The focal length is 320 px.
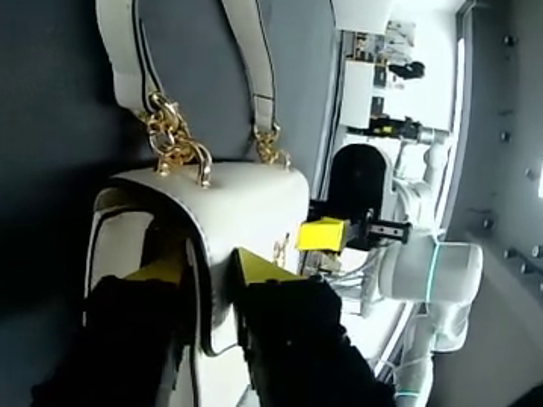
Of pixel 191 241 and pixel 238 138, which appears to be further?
pixel 238 138

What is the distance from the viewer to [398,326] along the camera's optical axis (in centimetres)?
453.9

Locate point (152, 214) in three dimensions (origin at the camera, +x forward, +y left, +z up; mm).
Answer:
(101, 39, -4)

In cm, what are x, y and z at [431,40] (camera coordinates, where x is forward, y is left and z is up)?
(406.2, -262.3, 231.8)

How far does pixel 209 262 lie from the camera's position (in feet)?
0.321

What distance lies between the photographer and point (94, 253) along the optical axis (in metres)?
0.103

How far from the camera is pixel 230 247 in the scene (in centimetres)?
11.3

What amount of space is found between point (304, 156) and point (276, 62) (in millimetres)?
301

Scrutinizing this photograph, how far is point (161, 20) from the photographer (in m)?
0.115

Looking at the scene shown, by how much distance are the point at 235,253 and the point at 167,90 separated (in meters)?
0.080

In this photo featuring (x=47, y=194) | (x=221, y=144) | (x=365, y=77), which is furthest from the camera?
(x=365, y=77)

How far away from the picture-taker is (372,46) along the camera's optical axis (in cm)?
431.2

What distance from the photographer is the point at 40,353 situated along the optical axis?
0.091m

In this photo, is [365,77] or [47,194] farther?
[365,77]

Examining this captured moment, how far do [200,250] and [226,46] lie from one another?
0.141 metres

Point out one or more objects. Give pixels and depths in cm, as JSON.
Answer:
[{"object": "bag", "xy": [242, 203], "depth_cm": 13.3}, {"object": "handle", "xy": [115, 6], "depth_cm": 7.6}]

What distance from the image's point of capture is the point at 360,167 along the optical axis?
1.180 feet

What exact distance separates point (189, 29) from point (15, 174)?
11.1 cm
